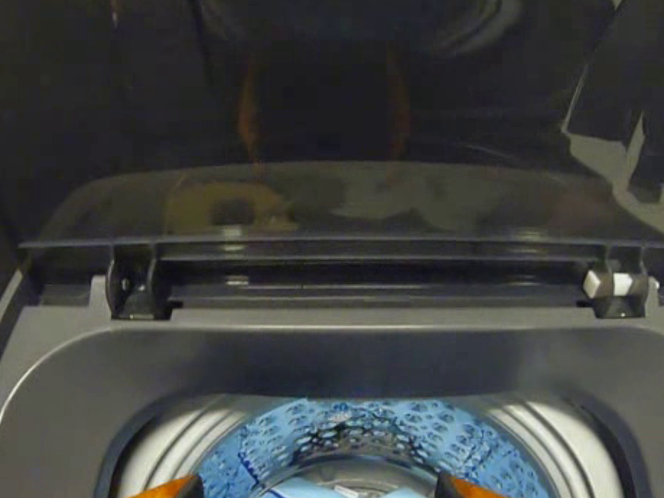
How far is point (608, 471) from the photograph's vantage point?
0.178 metres

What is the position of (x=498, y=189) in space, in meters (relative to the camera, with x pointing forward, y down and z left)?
(0.190, -0.030, -0.071)

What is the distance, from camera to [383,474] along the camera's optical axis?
0.634 ft

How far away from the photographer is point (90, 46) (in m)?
0.142

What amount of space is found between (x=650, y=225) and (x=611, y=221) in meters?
0.025

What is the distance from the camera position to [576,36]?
13.5cm

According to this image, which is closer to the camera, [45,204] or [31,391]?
[31,391]

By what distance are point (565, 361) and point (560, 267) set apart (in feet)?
0.171

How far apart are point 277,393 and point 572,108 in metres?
0.199

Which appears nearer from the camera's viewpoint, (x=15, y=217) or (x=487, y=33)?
(x=487, y=33)

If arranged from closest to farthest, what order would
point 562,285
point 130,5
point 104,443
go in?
point 130,5 < point 104,443 < point 562,285

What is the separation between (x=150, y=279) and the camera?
200 mm

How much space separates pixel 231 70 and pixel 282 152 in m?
0.044

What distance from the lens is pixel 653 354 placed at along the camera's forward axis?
0.178 metres

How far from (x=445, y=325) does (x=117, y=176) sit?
0.528 ft

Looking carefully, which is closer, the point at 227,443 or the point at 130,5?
the point at 130,5

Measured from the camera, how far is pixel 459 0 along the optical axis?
13.2 centimetres

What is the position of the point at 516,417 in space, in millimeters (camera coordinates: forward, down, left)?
(205, 95, -93)

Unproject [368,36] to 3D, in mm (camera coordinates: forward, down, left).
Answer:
(146, -85, -13)

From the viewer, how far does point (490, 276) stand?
0.698 feet

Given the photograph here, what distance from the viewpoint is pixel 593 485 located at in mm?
173

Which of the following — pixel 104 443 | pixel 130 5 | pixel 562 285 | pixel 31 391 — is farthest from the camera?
pixel 562 285

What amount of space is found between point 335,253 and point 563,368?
0.416ft
